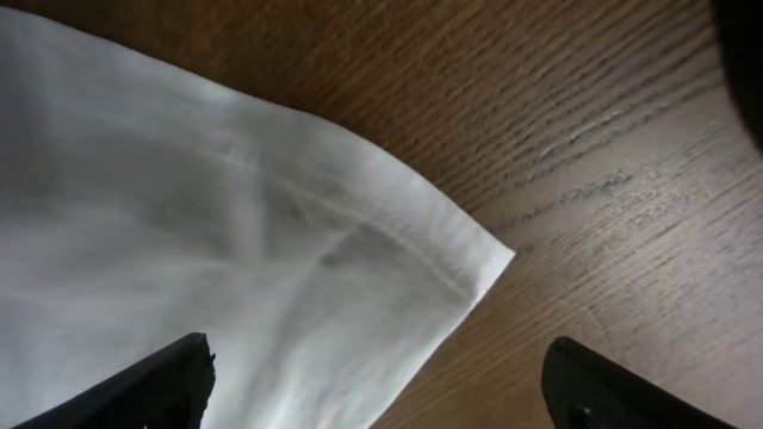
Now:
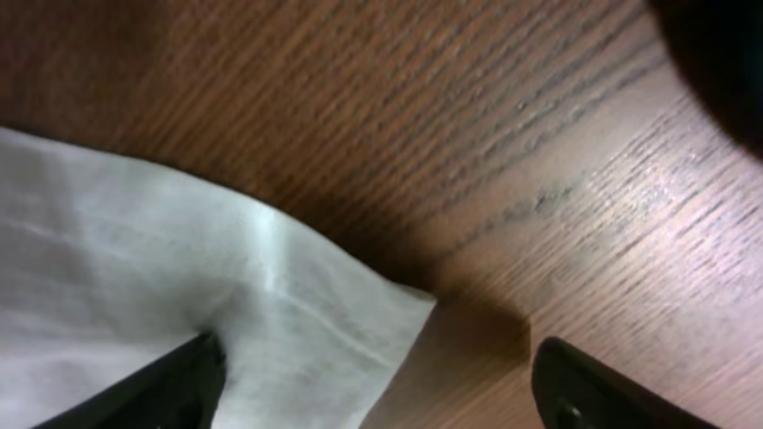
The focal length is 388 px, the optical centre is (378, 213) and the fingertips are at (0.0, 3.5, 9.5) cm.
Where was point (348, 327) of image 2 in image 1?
[444, 265]
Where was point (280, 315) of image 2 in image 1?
[389, 251]
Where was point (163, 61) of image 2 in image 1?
[334, 36]
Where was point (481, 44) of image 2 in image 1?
[583, 53]
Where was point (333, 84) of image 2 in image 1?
[465, 70]
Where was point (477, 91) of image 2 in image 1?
[574, 90]
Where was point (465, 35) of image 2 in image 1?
[573, 44]
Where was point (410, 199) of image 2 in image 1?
[507, 170]
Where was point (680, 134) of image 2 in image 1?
[723, 142]
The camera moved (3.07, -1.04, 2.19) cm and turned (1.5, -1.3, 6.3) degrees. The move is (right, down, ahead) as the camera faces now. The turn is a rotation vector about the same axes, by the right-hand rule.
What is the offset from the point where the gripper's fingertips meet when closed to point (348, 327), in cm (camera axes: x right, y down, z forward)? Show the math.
In image 1: (444, 265)
Lens distortion: small
With the camera's turn undone = (444, 265) rotated by (-1.5, 1.3, -6.3) degrees = (459, 267)
Shift in x = 459 - 348 = 111 px
Pixels from centre = 459 - 378 = 81 px
Depth = (focal length * move right - pixels from centre * move ahead) / shift = (388 * 3.07 - 81 * 2.19) / 111 = (1191.16 - 177.39) / 111 = 1013.77 / 111 = 9.1 cm
Right of the camera = (x - centre x) * depth / focal length = (348 - 378) * 9.1 / 388 = -0.7 cm
Down from the camera = (y - centre y) * depth / focal length = (327 - 213) * 9.1 / 388 = 2.7 cm
Offset = (right, down, depth) - fingertips = (-0.7, 2.7, 9.1) - (0.0, 3.5, 9.5) = (-0.7, -0.8, -0.4) cm
Between the fingers? yes
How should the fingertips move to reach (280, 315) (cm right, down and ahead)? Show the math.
In image 1: (389, 251)
Lens distortion: small
With the camera's turn undone = (389, 251) rotated by (-1.5, 1.3, -6.3) degrees = (403, 259)
Shift in x = 403 - 280 = 123 px
Pixels from centre = 403 - 378 = 25 px
Depth = (focal length * move right - pixels from centre * move ahead) / shift = (388 * 3.07 - 25 * 2.19) / 123 = (1191.16 - 54.75) / 123 = 1136.41 / 123 = 9.2 cm
Right of the camera = (x - centre x) * depth / focal length = (280 - 378) * 9.2 / 388 = -2.3 cm
Down from the camera = (y - centre y) * depth / focal length = (315 - 213) * 9.2 / 388 = 2.4 cm
Offset = (right, down, depth) - fingertips = (-2.3, 2.4, 9.2) - (0.0, 3.5, 9.5) = (-2.3, -1.1, -0.3) cm
Between the fingers? maybe
